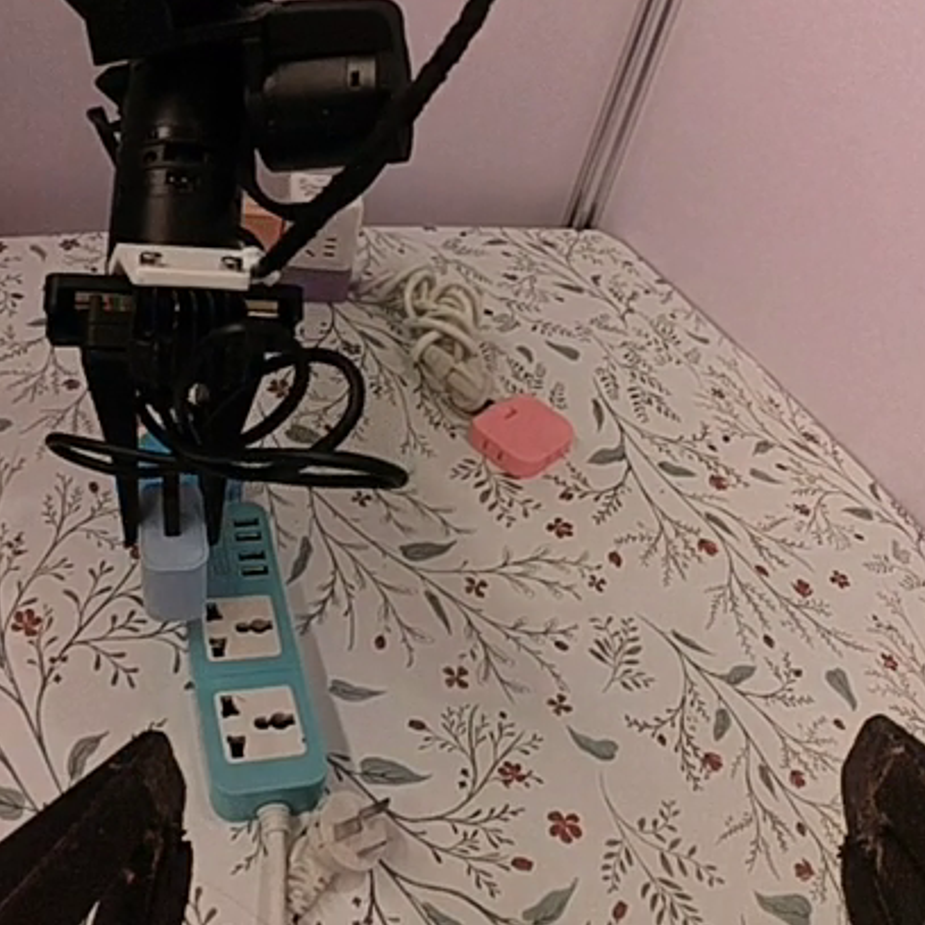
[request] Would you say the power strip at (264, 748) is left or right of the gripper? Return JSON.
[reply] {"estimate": "left"}
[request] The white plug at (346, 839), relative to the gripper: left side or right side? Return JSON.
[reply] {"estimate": "left"}
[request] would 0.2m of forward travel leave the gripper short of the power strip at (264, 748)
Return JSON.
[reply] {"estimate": false}
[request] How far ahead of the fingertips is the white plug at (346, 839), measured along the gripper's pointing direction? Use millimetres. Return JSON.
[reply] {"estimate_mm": 104}
